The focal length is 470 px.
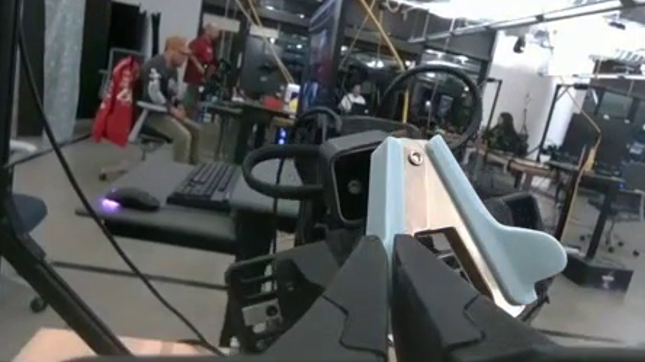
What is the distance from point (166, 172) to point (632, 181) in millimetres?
5128

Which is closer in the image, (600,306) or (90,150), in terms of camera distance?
(600,306)

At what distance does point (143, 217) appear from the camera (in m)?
1.067

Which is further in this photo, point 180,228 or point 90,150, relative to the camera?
point 90,150

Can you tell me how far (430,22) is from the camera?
19.249ft

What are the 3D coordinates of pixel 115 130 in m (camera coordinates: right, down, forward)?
(-2.056, -0.508, 4.749)

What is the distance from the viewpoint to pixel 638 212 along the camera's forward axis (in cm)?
542.4

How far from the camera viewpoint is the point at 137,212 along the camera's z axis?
1082 mm

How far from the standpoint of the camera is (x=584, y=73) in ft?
17.564

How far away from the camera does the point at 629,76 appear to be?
507.5 centimetres

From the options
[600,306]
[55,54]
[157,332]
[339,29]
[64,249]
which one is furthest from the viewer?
[55,54]

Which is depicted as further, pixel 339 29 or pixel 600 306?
pixel 600 306

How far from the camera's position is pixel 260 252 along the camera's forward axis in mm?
1087

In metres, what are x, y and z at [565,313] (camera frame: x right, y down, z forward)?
(1.813, 0.984, 3.418)

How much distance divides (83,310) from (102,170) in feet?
13.416

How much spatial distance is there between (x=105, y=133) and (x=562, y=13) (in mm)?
5080

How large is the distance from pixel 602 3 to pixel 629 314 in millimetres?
3177

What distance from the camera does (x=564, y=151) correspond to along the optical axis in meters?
4.627

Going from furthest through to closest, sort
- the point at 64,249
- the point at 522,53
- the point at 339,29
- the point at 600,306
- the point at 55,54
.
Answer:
the point at 522,53
the point at 55,54
the point at 600,306
the point at 64,249
the point at 339,29

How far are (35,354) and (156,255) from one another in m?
2.455

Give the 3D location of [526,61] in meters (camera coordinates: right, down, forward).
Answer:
(2.485, -1.451, 5.583)

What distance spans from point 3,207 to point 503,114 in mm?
5890

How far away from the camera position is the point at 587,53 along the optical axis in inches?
209.66
